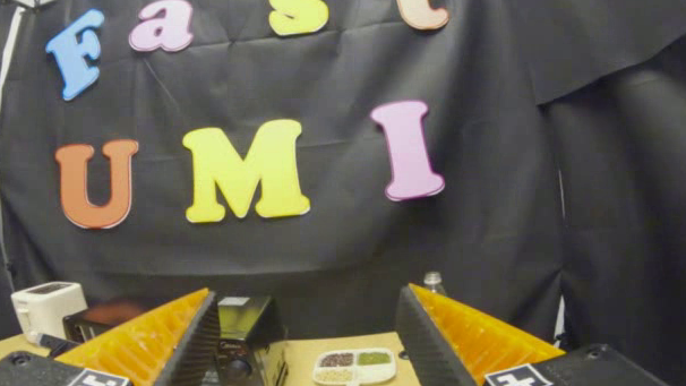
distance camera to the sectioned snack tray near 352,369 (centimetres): 64.5
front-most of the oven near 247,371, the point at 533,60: oven near 247,371
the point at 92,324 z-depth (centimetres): 46.1
